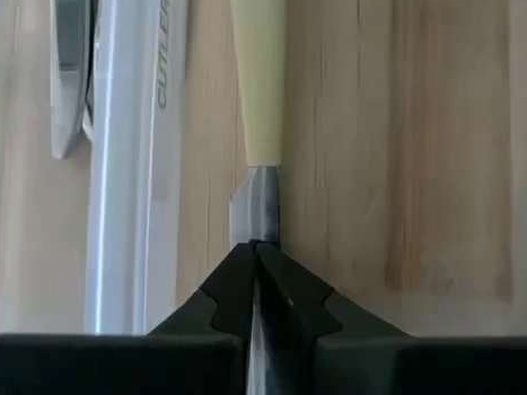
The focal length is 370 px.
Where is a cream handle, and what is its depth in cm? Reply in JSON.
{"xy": [260, 80], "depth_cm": 11.3}
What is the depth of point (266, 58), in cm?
11.3
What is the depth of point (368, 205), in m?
0.104
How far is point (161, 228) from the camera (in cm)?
12.1
